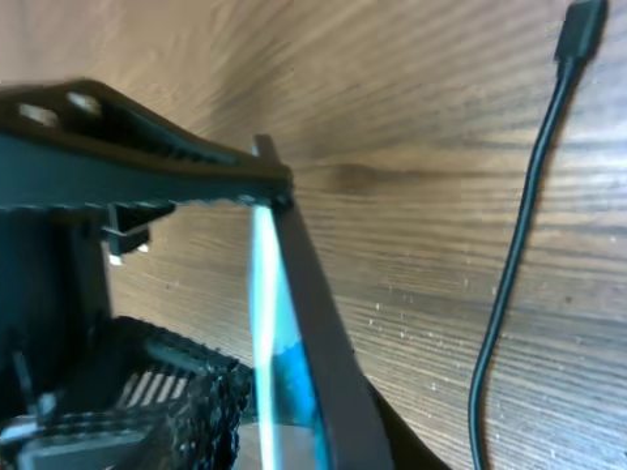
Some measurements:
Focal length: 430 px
Relative to the camera, the charger at (x=521, y=226) sits at a depth of 17.6 centimeters.
Between the surface at (x=220, y=172) and the surface at (x=438, y=197), the one that comes first in depth is the surface at (x=220, y=172).
From the lens, the surface at (x=397, y=154) is about 21.6 centimeters away.
The Euclidean distance from the surface at (x=220, y=172) to the charger at (x=521, y=226) measures 13.0 centimeters.
The distance from the camera to the surface at (x=231, y=278) is 33.2 centimeters.
The surface at (x=463, y=60) has a depth from the camera of 18.8 centimeters.
The camera is separated from the surface at (x=294, y=31) by 25.5 centimeters.
